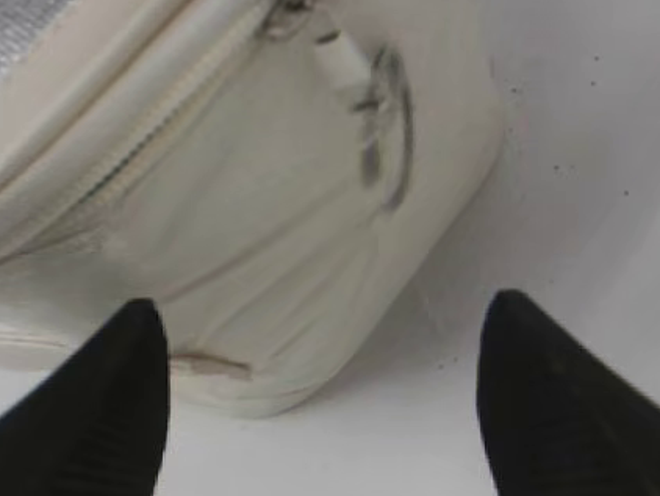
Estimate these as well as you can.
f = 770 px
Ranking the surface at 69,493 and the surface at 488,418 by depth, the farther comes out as the surface at 488,418.
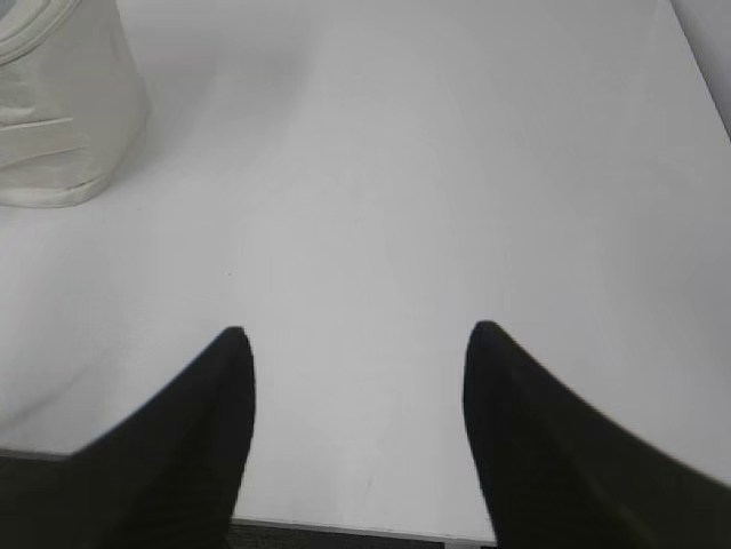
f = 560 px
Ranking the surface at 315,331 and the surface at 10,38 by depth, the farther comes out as the surface at 315,331.
